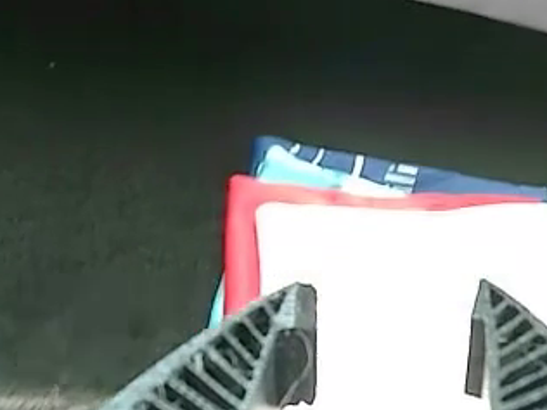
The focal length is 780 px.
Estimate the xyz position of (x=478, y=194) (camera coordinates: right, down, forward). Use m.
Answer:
(0.127, -0.006, 0.478)

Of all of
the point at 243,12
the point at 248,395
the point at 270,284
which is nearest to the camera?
the point at 248,395

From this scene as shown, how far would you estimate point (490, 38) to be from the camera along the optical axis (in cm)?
57.2

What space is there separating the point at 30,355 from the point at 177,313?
2.83 inches

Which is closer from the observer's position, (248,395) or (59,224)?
(248,395)

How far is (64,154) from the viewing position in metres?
0.440

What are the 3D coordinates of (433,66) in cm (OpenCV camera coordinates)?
(11.3, -9.8, 54.4)

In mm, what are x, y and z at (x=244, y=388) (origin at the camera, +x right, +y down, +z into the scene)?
(-4, 26, 112)

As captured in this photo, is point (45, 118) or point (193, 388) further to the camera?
point (45, 118)

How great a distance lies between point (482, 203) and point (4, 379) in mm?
279

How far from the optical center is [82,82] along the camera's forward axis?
0.465 metres

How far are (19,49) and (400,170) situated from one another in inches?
9.21

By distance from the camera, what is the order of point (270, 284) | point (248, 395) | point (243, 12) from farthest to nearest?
point (243, 12) > point (270, 284) > point (248, 395)

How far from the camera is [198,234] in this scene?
438 mm

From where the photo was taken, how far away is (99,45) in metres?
0.480

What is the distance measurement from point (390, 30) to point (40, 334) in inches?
12.24

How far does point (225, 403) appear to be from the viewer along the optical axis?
0.109 meters

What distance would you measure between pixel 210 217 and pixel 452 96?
0.202 m

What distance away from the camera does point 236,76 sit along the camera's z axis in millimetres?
496

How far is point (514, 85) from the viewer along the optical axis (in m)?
0.557

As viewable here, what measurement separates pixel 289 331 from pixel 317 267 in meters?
0.254

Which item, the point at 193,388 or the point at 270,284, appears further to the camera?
the point at 270,284

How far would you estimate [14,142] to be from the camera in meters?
0.436
